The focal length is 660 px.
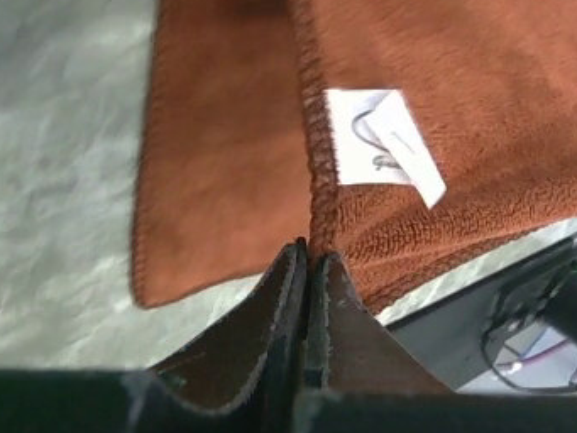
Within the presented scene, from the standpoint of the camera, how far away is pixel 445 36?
0.761ft

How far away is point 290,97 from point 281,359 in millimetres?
190

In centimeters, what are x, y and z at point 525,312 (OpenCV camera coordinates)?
(20.8, 8.4, 57.2)

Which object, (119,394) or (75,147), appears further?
(75,147)

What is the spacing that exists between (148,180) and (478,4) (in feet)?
0.465

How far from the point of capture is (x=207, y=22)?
22.1cm

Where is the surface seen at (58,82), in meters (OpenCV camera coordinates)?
(-0.069, -0.041, 0.202)

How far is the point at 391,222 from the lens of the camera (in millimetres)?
176

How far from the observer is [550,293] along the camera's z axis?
582 mm

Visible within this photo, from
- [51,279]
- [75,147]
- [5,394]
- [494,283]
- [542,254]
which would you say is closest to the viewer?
[5,394]

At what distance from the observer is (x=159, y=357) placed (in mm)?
305

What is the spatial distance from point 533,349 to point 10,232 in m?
0.548

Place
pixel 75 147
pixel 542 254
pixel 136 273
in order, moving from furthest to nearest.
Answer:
1. pixel 542 254
2. pixel 136 273
3. pixel 75 147

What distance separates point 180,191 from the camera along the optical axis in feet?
0.837

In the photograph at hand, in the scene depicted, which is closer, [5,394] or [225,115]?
[5,394]

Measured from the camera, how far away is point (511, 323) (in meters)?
0.563

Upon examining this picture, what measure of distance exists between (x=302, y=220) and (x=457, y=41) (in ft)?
0.385

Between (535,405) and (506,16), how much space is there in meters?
0.252

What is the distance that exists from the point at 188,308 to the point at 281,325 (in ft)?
0.680

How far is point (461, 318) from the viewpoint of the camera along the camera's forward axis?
505 mm

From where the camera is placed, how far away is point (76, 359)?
0.272m

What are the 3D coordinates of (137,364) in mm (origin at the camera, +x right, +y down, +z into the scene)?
(-65, 64, 298)

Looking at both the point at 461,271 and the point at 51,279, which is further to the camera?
the point at 461,271
